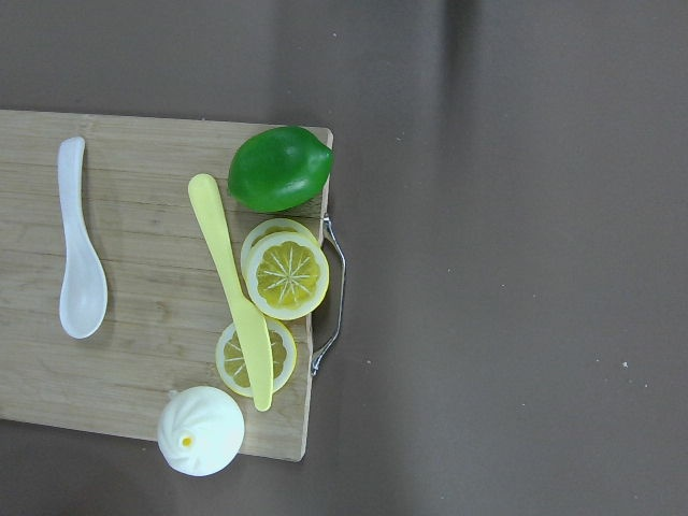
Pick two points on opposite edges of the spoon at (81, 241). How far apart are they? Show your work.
Actual size ≈ 14.7 cm
Opposite edges: (80, 138), (83, 337)
Size in pixels = √((83 − 80)² + (337 − 138)²) = 199 px
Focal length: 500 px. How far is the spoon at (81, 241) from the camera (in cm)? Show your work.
Distance from the camera = focal length × actual size ÷ size in pixels = 500 × 14.7 ÷ 199 = 36.9 cm
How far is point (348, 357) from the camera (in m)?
0.365
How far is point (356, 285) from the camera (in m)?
0.365
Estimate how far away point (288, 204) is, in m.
0.326
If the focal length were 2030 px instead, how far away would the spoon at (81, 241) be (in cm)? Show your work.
Distance from the camera = focal length × actual size ÷ size in pixels = 2030 × 14.7 ÷ 199 = 150.0 cm
